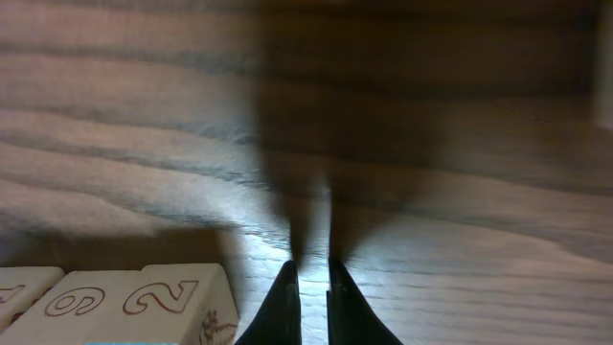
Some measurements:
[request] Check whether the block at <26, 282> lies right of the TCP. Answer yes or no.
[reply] No
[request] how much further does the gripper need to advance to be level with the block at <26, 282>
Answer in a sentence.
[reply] The approach depth from the fingertips to the block at <26, 282> is about 0.007 m.
